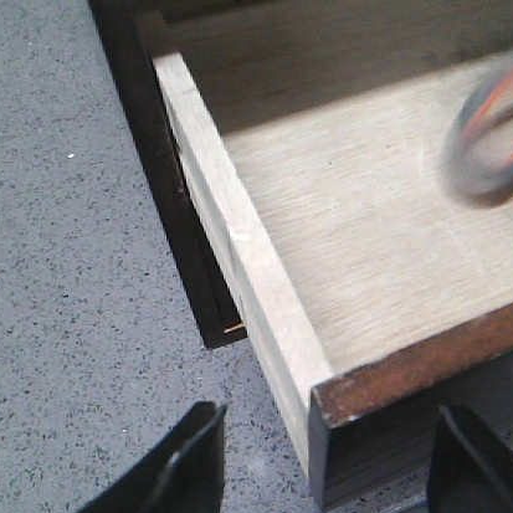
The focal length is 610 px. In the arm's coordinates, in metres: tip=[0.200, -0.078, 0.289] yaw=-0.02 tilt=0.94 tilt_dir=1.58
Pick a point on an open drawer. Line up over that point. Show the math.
Open drawer: pixel (260, 268)
Where the gripper would land: (330, 450)
Offset right in the picture ≈ -0.018 m
Offset up in the picture ≈ 0.049 m
Picture right, in the arm's axes = (cos(yaw), sin(yaw)) = (cos(-0.02), sin(-0.02)) = (1.000, -0.020)
Picture up, in the arm's axes = (-sin(yaw), cos(yaw)) = (0.020, 1.000)
Move = offset right * picture right + offset up * picture up = -0.018 * (1.000, -0.020) + 0.049 * (0.020, 1.000) = (-0.017, 0.049) m
Target = tip + move = (0.200, -0.078) + (-0.017, 0.049) = (0.183, -0.029) m
Length of the move = sqrt((-0.017)^2 + 0.049^2) = 0.052 m
Lined up to begin with (within 0.02 m)? 0.052 >= 0.02, so no
